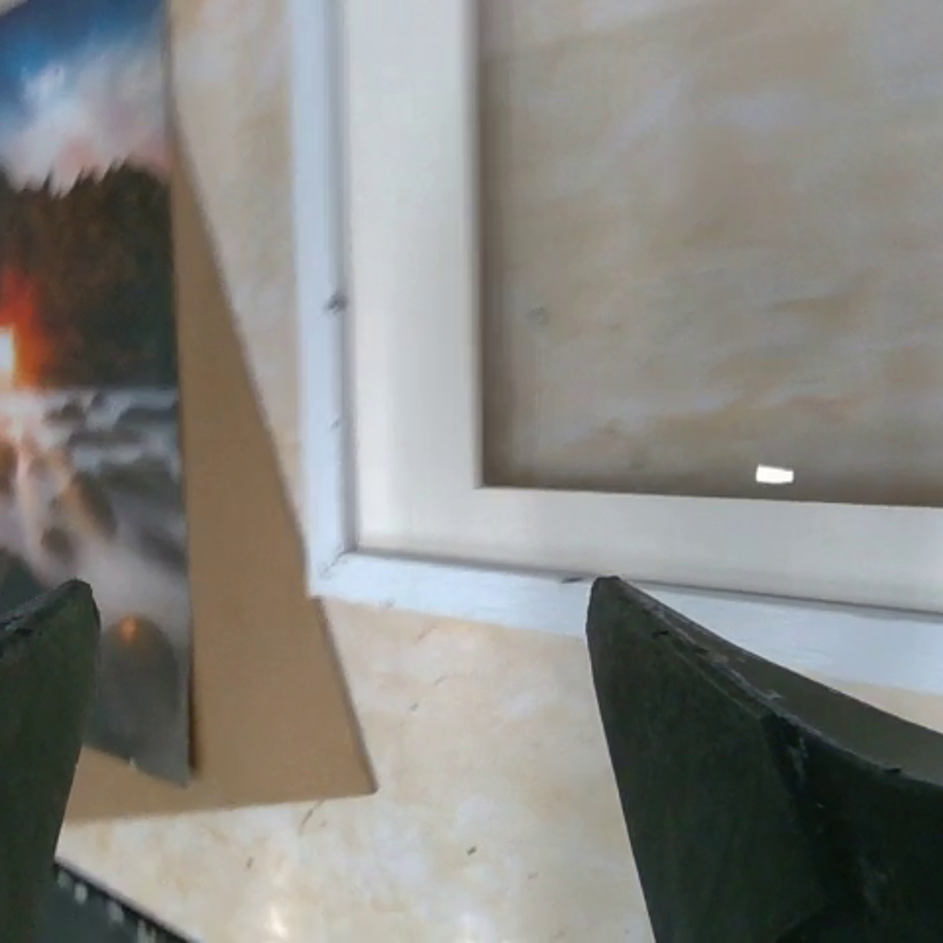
### gripper to the cardboard at (276, 727): go left or go right?
left

### How far forward, along the gripper's axis, is the cardboard at (276, 727) from the tips of the jaws?
76 millimetres

